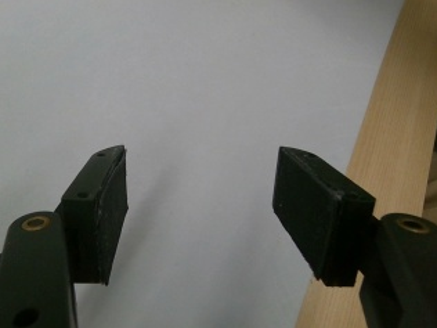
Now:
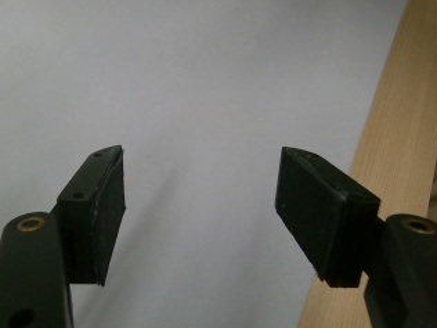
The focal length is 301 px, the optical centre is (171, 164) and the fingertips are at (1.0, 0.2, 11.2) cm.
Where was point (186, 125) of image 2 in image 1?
[180, 124]
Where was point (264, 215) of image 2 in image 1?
[261, 215]
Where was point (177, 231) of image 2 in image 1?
[172, 234]
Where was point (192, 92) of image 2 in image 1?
[187, 90]
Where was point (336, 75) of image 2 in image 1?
[333, 75]
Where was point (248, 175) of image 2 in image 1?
[244, 176]
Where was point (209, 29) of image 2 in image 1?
[205, 24]
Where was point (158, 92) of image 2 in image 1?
[152, 89]
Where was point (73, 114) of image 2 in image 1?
[66, 111]
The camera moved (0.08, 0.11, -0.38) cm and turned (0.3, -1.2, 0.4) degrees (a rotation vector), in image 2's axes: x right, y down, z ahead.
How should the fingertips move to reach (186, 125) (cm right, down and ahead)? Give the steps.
Same point in image 1: (180, 124)
Lens distortion: small
Without the rotation = (180, 124) rotated by (-0.3, 1.2, -0.4) degrees = (186, 125)
Disparity in x = 186 − 186 = 0 px, too small to triangulate
Depth ≈ 18.6 cm
Right of the camera = (x − centre x) × depth ÷ focal length = (186 − 171) × 18.6 ÷ 301 = 0.9 cm
Down from the camera = (y − centre y) × depth ÷ focal length = (125 − 164) × 18.6 ÷ 301 = -2.4 cm
Offset = (right, down, depth) − fingertips = (0.9, -2.4, 18.6) − (1.0, 0.2, 11.2) = (-0.1, -2.6, 7.4) cm
Would the fingertips close on that exact spot? no
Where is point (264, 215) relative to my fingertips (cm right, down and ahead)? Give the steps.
Same point in image 1: (261, 215)
Lens distortion: small
Without the rotation = (261, 215) rotated by (-0.3, 1.2, -0.4) degrees = (268, 216)
Disparity in x = 268 − 264 = 4 px, too small to triangulate
Depth ≈ 17.5 cm
Right of the camera = (x − centre x) × depth ÷ focal length = (264 − 171) × 17.5 ÷ 301 = 5.4 cm
Down from the camera = (y − centre y) × depth ÷ focal length = (215 − 164) × 17.5 ÷ 301 = 3.0 cm
Offset = (right, down, depth) − fingertips = (5.4, 3.0, 17.5) − (1.0, 0.2, 11.2) = (4.4, 2.8, 6.3) cm
Would the fingertips close on that exact spot? no
